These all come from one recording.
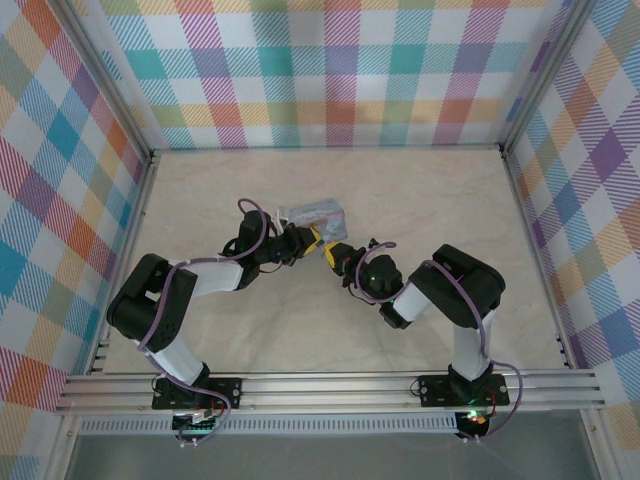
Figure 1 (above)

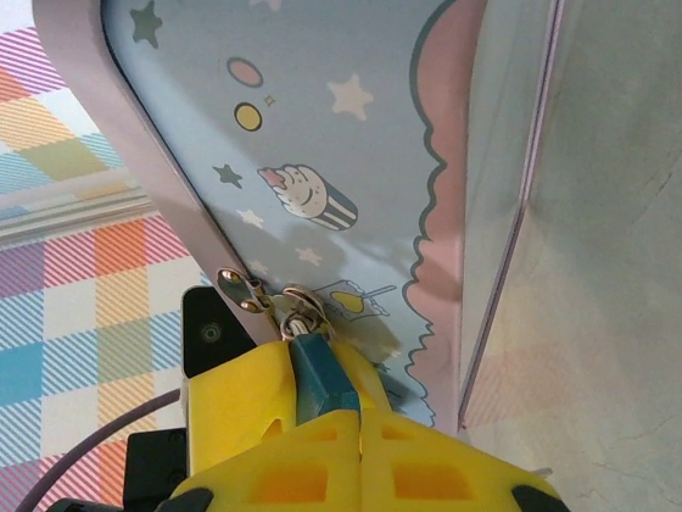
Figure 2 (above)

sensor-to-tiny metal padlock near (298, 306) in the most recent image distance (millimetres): 125
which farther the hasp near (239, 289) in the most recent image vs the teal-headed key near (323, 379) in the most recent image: hasp
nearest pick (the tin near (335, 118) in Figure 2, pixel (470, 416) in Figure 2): tin near (335, 118) in Figure 2
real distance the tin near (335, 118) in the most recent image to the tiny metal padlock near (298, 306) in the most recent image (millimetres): 62
